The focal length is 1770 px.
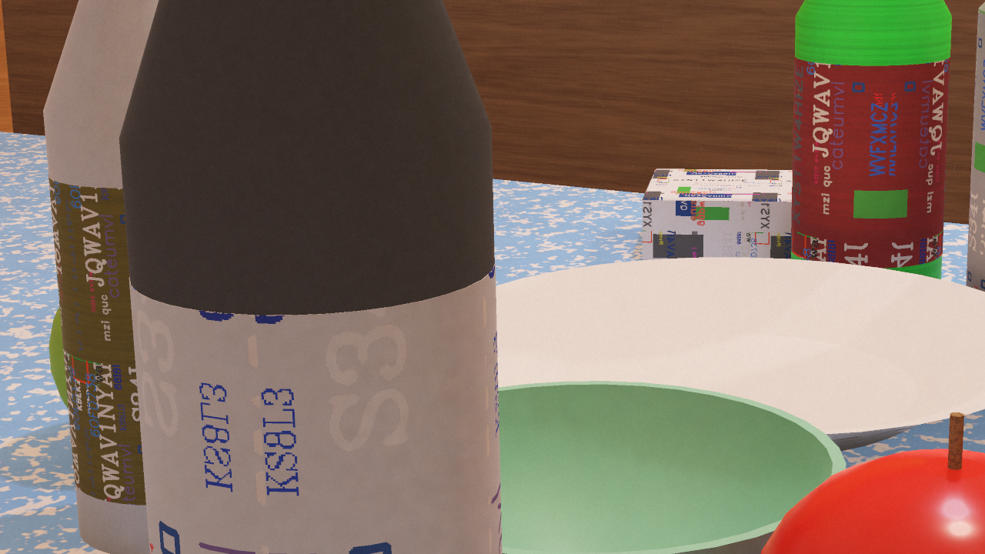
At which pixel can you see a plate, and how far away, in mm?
(757, 337), 640 mm

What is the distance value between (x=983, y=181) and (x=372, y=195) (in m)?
0.42

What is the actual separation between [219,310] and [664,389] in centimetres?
21.3

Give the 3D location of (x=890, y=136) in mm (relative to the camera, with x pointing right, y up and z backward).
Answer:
(152, 54, -677)

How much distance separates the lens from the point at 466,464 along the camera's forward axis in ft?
0.93

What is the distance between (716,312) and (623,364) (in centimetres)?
6.1

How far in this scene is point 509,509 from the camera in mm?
455

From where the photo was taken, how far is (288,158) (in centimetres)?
25.9

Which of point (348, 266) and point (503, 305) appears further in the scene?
point (503, 305)

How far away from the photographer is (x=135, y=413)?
18.03 inches

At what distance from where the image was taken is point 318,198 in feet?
0.86

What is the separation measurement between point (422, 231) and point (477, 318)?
21mm

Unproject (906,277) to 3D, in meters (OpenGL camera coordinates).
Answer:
(0.152, 0.000, -0.651)

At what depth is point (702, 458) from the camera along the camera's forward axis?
45.4 centimetres

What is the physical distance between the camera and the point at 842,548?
312mm

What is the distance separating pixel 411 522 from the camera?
278mm

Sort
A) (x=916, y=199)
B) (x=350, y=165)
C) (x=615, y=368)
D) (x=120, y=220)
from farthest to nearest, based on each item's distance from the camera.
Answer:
1. (x=916, y=199)
2. (x=615, y=368)
3. (x=120, y=220)
4. (x=350, y=165)

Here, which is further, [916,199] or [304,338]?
[916,199]
